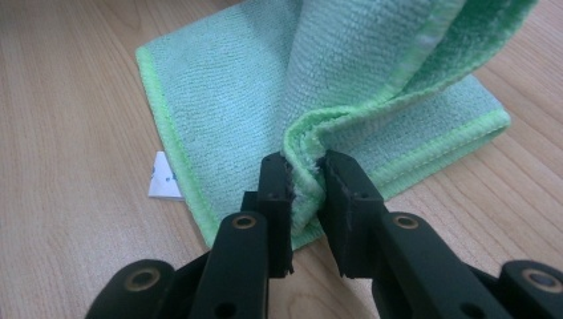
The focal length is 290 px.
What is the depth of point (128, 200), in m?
0.126
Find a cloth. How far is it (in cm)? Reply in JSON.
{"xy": [298, 76], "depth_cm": 10.0}
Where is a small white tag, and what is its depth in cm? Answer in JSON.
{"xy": [162, 189], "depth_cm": 12.7}
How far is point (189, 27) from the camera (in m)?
0.167
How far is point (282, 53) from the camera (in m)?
0.140
